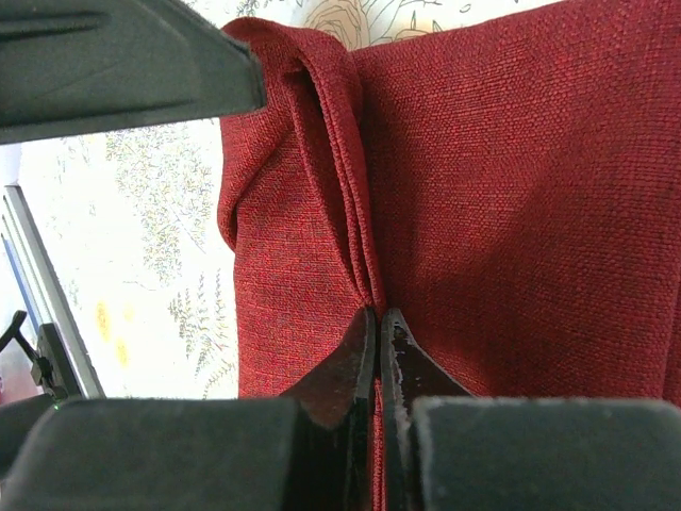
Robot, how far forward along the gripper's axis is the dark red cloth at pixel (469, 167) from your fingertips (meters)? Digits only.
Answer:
0.021
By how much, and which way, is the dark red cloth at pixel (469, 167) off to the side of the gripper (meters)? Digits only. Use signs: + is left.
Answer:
-0.025
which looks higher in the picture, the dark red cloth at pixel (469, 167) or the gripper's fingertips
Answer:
the dark red cloth at pixel (469, 167)
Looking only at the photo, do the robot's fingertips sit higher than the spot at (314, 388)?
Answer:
yes
